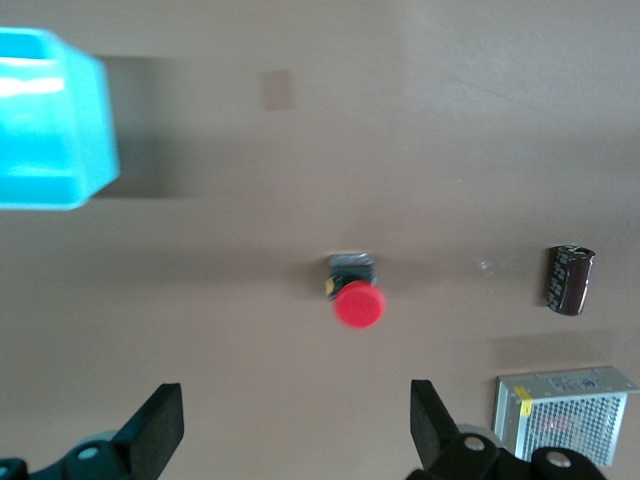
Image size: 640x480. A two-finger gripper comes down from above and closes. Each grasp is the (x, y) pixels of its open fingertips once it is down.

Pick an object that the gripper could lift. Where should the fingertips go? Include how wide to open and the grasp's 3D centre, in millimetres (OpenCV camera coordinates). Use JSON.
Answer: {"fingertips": [[529, 279], [596, 275]], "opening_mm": 68, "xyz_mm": [232, 32, 371]}

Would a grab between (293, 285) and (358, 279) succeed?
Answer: No

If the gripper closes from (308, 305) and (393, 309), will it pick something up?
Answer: Yes

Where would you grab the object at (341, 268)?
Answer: [[318, 300], [387, 279]]

